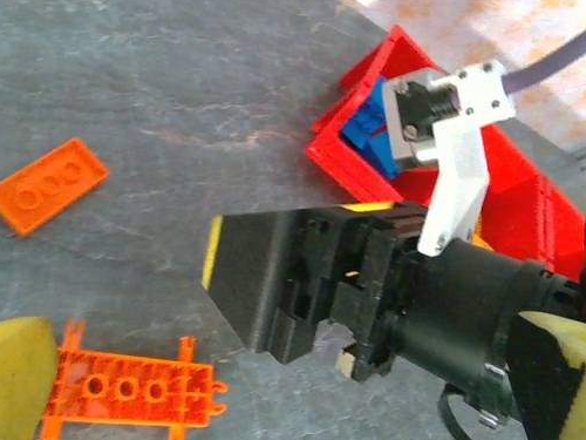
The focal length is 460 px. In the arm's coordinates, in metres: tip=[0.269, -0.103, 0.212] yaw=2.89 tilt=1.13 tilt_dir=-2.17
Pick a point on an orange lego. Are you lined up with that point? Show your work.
Orange lego: at (55, 181)
Going straight down, the gripper lands at: (63, 407)
Gap right in the picture ~ -0.029 m
Gap up in the picture ~ 0.122 m
Picture right, in the arm's axes = (cos(yaw), sin(yaw)) = (cos(2.89), sin(2.89)) = (-0.969, 0.249)
Picture up, in the arm's axes = (-sin(yaw), cos(yaw)) = (-0.249, -0.969)
Move = gap right * picture right + gap up * picture up = -0.029 * (-0.969, 0.249) + 0.122 * (-0.249, -0.969) = (-0.002, -0.125) m
Target = tip + move = (0.269, -0.103) + (-0.002, -0.125) = (0.267, -0.228) m
Length of the move = sqrt((-0.002)**2 + (-0.125)**2) = 0.125 m
Lined up (within 0.02 m)? 0.125 >= 0.02, so no
